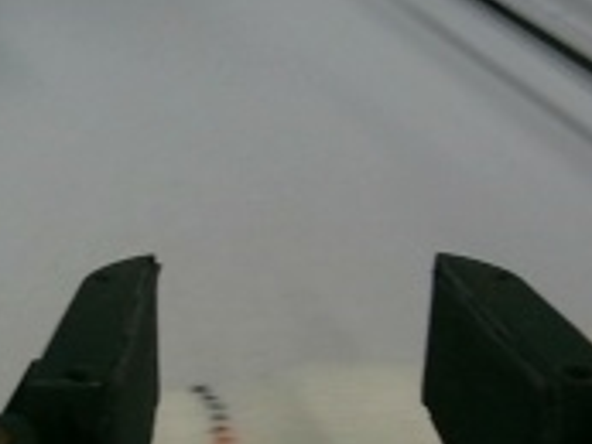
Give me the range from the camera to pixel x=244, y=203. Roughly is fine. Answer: 8 in
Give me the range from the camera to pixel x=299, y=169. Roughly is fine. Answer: 9 in
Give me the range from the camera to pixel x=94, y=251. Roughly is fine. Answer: 8 in
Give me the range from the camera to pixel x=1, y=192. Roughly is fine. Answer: 8 in
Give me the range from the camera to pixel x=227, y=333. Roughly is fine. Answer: 7 in
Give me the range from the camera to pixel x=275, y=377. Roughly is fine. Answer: 7 in
